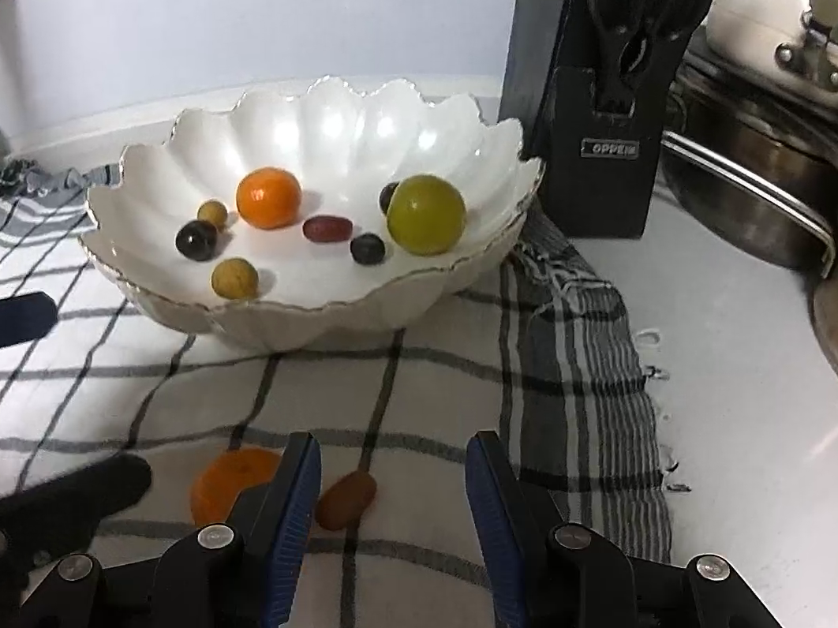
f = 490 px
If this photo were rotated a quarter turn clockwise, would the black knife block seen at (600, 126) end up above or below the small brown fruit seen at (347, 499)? below
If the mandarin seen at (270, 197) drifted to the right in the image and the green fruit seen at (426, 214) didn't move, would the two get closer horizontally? yes
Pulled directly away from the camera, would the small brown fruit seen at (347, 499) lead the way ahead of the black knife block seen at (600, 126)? no
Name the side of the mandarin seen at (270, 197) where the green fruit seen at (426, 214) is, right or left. right
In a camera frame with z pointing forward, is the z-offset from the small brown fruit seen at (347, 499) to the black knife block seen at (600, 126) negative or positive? positive
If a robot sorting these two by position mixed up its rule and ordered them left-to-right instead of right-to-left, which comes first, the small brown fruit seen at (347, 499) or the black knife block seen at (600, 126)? the small brown fruit
